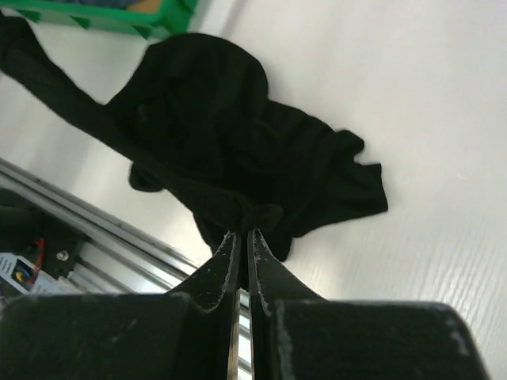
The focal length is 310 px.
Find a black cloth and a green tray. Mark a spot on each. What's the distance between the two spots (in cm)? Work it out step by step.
Black cloth: at (250, 162), depth ~ 28.7 cm
Green tray: at (171, 20), depth ~ 37.6 cm
Difference in the image plane ~ 20.7 cm
Depth difference = 37.6 - 28.7 = 8.9 cm
Straight-line distance = sqrt(difference in the image plane**2 + depth difference**2) = sqrt(20.7**2 + 8.9**2) = 22.5 cm
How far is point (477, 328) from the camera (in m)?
0.252
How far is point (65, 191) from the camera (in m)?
0.447
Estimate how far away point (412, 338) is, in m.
0.031
